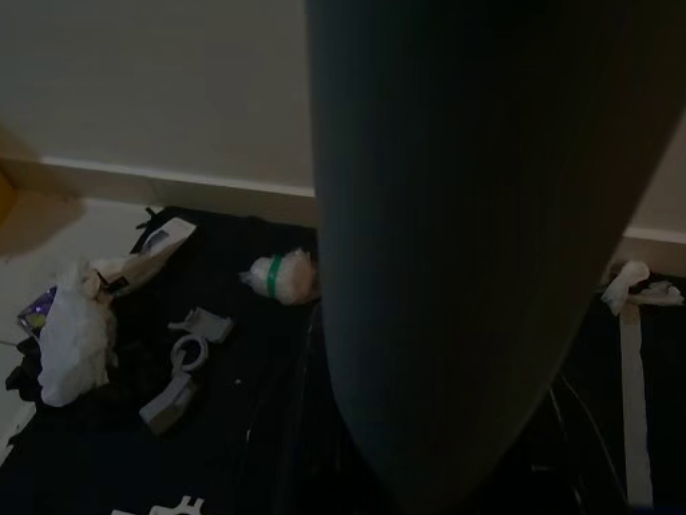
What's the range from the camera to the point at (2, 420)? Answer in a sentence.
That's 74.3 cm.
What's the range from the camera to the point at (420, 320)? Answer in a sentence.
That's 5.7 cm.
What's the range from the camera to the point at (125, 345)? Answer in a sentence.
That's 75.8 cm.
